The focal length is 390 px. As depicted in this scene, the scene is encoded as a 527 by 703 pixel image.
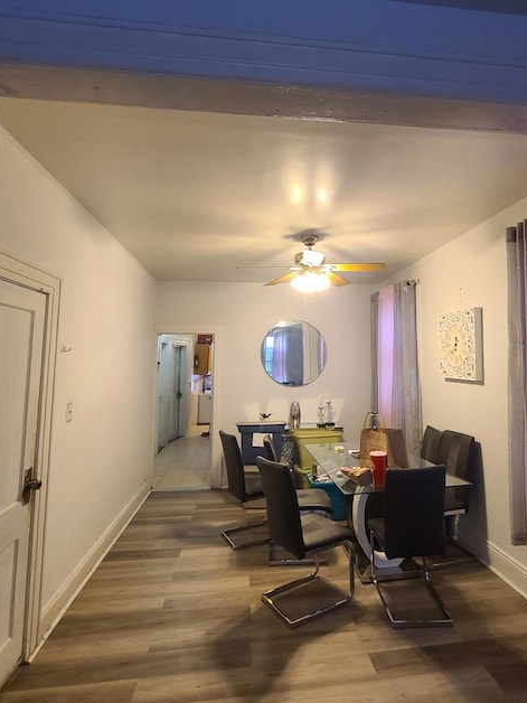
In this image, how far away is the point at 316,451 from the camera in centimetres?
350

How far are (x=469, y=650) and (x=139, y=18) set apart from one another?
2908mm

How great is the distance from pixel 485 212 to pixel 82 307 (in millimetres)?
2853

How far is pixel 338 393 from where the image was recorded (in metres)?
5.17

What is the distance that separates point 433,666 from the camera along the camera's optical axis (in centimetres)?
195

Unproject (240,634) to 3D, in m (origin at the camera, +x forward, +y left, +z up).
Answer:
(2.29, 0.11, -1.56)

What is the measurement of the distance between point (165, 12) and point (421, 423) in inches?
148

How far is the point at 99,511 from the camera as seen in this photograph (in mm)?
3227

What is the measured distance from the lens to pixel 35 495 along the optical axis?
224cm

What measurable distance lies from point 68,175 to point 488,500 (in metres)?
3.49

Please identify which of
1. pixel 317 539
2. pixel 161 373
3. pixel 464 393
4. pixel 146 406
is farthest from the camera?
pixel 161 373

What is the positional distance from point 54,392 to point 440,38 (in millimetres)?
2424

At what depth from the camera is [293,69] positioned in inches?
33.6

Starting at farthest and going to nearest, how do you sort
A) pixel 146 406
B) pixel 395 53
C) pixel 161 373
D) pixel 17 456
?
pixel 161 373
pixel 146 406
pixel 17 456
pixel 395 53

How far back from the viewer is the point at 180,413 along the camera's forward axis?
8628 millimetres

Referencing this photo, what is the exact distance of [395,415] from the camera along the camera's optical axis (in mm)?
4154

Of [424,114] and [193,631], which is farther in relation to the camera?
[193,631]

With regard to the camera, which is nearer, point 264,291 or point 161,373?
point 264,291

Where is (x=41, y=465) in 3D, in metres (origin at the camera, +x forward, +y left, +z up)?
(2.28, 1.17, -0.60)

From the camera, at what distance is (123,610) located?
2564 mm

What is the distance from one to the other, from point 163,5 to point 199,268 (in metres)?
3.55

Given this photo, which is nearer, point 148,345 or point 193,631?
point 193,631

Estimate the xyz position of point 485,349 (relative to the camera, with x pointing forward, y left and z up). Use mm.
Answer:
(2837, -1683, 18)
